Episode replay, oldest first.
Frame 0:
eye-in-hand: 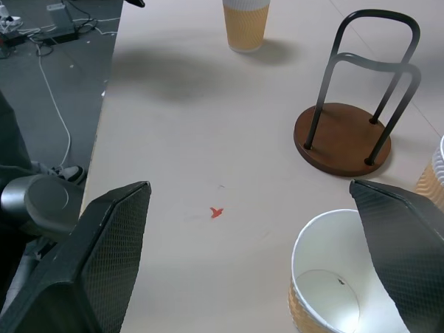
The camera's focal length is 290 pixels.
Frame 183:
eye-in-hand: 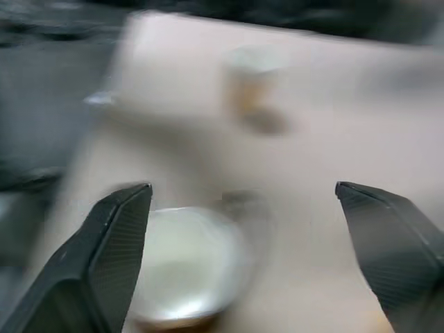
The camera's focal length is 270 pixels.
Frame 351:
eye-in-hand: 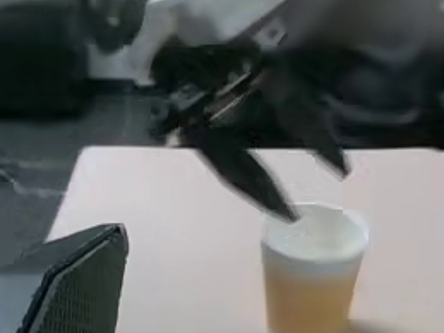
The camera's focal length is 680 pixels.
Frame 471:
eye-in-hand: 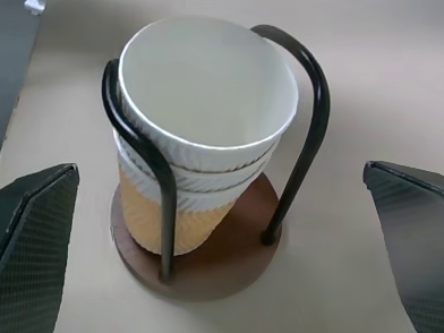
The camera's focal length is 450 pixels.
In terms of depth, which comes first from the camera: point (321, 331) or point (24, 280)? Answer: point (24, 280)
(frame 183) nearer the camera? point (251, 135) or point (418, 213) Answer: point (418, 213)
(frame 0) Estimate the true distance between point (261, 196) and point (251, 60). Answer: 9.1 in
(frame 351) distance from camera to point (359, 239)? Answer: 16.9 in
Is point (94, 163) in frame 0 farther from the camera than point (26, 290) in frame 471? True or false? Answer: true
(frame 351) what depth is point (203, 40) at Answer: 12.3 in
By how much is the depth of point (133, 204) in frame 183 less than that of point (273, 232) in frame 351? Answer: 14.1 in
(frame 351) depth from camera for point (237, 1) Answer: 12.0 in
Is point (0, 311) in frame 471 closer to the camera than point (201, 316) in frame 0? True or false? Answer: true
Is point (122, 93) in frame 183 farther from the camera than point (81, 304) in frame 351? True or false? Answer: true
